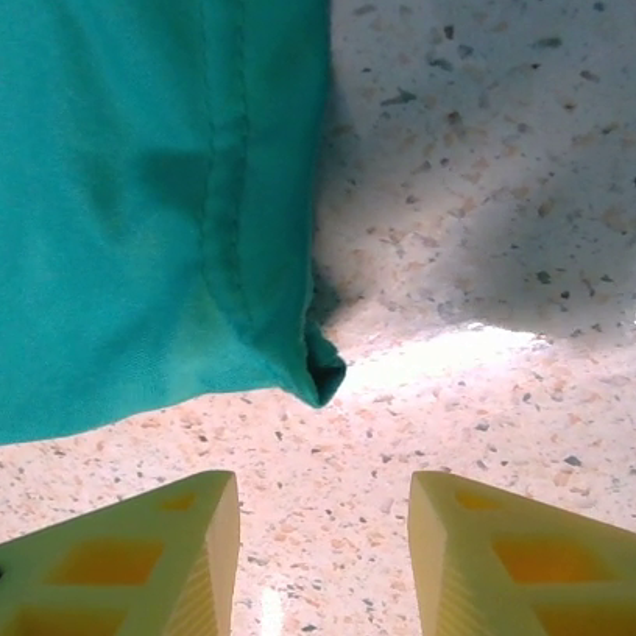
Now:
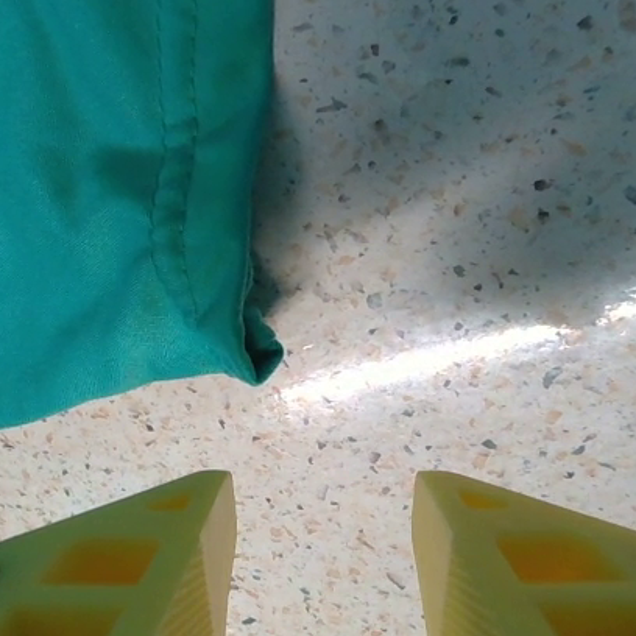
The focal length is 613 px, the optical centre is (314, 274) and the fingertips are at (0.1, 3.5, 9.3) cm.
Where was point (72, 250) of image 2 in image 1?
[117, 261]
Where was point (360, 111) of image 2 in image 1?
[432, 103]
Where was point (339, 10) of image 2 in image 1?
out of view
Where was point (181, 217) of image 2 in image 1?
[234, 227]
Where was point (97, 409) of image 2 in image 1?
[148, 419]
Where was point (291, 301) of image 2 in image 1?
[353, 310]
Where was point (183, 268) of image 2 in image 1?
[237, 283]
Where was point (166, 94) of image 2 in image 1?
[212, 91]
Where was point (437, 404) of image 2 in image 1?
[515, 418]
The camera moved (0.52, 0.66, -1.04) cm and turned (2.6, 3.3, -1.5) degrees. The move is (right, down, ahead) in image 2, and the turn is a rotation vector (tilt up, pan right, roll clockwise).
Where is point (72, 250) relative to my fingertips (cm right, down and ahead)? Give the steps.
Same point in image 1: (117, 261)
Lens distortion: small
Corrected for the turn = (117, 261) rotated by (-2.6, -3.3, 1.5) degrees = (77, 283)
Shift in y = 283 - 250 = 33 px
Pixels from centre = 283 - 274 = 9 px
Depth = (focal length * move down - pixels from centre * move ahead) / shift = (613 * 0.66 - 9 * (-1.04)) / 33 = (404.58 - (-9.36)) / 33 = 413.94 / 33 = 12.5 cm
Right of the camera = (x - centre x) * depth / focal length = (72 - 314) * 12.5 / 613 = -4.9 cm
Down from the camera = (y - centre y) * depth / focal length = (250 - 274) * 12.5 / 613 = -0.5 cm
Offset = (right, down, depth) - fingertips = (-4.9, -0.5, 12.5) - (0.1, 3.5, 9.3) = (-5.0, -4.0, 3.2) cm
Between the fingers? no
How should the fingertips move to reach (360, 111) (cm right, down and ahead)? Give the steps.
Same point in image 1: (432, 103)
Lens distortion: small
Corrected for the turn = (432, 103) rotated by (-2.6, -3.3, 1.5) degrees = (399, 137)
Shift in x = 399 - 360 = 39 px
Pixels from centre = 399 - 314 = 85 px
Depth = (focal length * move right - pixels from centre * move ahead) / shift = (613 * 0.52 - 85 * (-1.04)) / 39 = (318.76 - (-88.4)) / 39 = 407.16 / 39 = 10.4 cm
Right of the camera = (x - centre x) * depth / focal length = (360 - 314) * 10.4 / 613 = 0.8 cm
Down from the camera = (y - centre y) * depth / focal length = (111 - 274) * 10.4 / 613 = -2.8 cm
Offset = (right, down, depth) - fingertips = (0.8, -2.8, 10.4) - (0.1, 3.5, 9.3) = (0.7, -6.3, 1.1) cm
Between the fingers? no
